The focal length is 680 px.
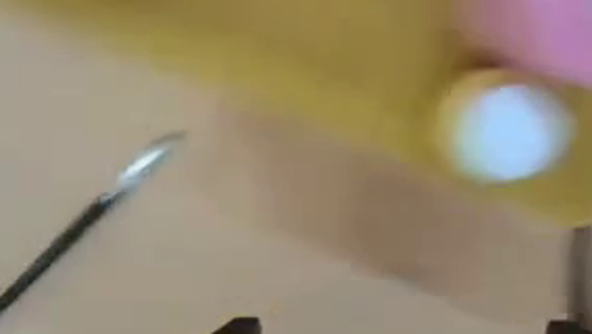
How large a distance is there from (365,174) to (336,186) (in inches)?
0.54

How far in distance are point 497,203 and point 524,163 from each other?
10.6 cm

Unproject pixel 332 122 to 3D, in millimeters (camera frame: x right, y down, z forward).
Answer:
(16, -19, 290)

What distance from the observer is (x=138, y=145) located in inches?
11.85

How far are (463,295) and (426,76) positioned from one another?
99mm

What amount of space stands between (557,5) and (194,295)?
21.5 centimetres

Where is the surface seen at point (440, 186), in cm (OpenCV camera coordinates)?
(6.3, 0.9, 29.0)

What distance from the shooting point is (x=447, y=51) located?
279 mm

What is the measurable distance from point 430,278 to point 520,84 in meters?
0.136

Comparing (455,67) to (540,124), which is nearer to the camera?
(540,124)

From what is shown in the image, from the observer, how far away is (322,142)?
0.292m

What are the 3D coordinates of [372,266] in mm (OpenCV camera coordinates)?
(35, 44, 300)

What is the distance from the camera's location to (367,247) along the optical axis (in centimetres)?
29.8

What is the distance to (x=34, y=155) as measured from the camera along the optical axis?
1.007ft

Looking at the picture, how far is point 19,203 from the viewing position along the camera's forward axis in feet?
1.023

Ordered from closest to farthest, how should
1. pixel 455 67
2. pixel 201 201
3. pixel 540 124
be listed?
pixel 540 124, pixel 455 67, pixel 201 201

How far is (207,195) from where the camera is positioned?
302 millimetres

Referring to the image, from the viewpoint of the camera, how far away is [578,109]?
0.276 m

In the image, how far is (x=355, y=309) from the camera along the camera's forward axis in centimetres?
30.4

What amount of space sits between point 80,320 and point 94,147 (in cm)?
8.3

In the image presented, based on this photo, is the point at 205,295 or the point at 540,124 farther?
the point at 205,295

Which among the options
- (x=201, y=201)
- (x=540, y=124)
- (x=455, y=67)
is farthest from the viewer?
(x=201, y=201)
